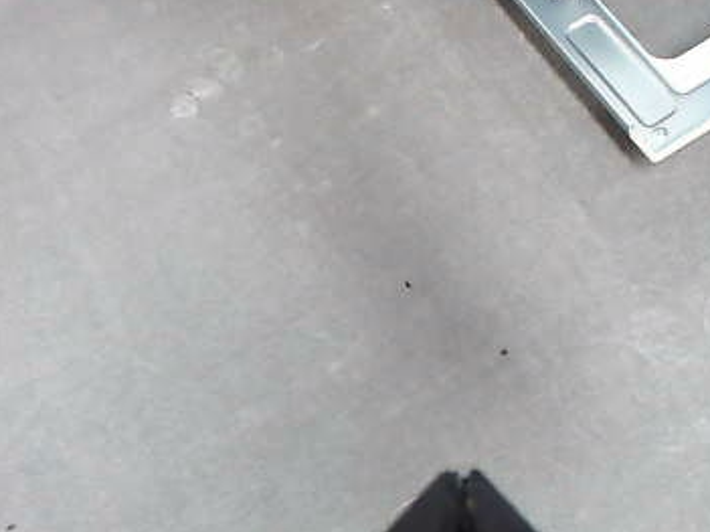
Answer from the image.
How far is the spot at x=502, y=83 from me, looking through this camera?
A: 6.0 inches
B: 3.3 inches
C: 10.9 inches
D: 19.8 inches
D
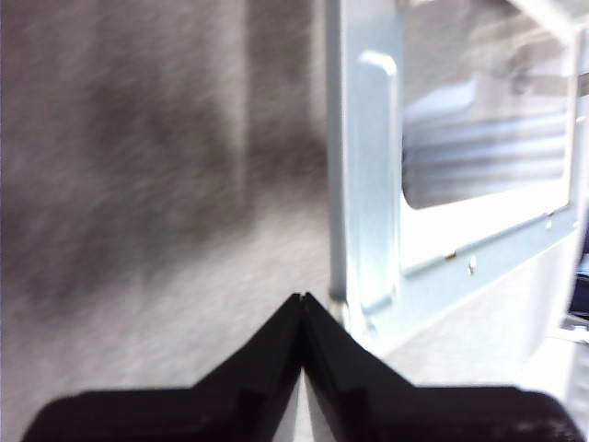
How far is the spot at x=59, y=206 from me, looking through this camera?
A: 4.3 inches
B: 8.3 inches
A
